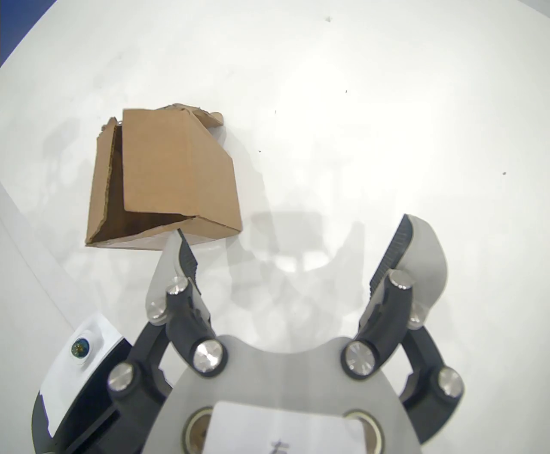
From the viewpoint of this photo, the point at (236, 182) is 20.8 cm away.
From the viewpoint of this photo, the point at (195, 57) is 24.6 cm away.
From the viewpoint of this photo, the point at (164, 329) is 7.7 cm away.
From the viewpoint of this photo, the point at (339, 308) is 17.7 cm away.
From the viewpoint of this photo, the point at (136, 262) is 20.3 cm away.
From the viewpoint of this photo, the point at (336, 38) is 23.0 cm away.
